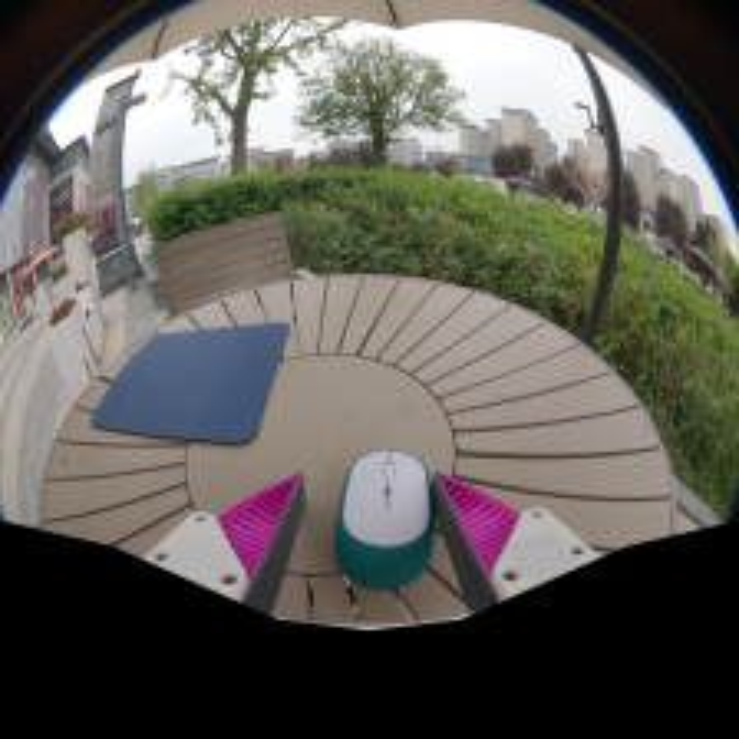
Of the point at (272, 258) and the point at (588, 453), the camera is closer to the point at (588, 453).
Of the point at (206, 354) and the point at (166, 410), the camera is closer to the point at (166, 410).
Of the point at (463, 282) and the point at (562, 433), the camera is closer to the point at (562, 433).
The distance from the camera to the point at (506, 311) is 42.5 centimetres.
